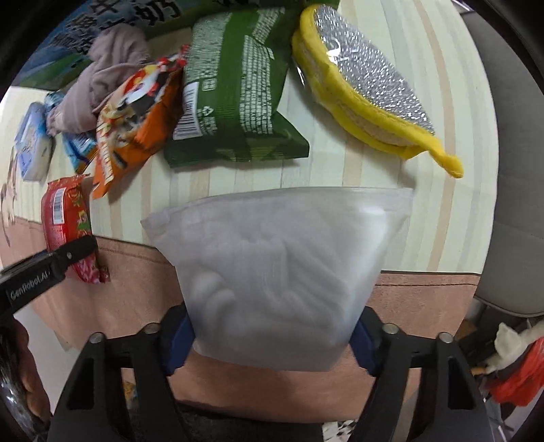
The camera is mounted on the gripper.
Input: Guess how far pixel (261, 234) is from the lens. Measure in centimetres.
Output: 8.0 centimetres
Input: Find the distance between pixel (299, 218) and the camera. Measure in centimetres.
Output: 7.9 centimetres
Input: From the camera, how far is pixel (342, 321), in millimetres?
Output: 83 millimetres
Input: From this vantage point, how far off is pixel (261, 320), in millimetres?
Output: 90 millimetres
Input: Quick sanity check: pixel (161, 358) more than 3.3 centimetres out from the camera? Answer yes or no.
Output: yes
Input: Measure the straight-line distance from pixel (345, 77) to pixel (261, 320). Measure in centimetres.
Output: 12.0 centimetres
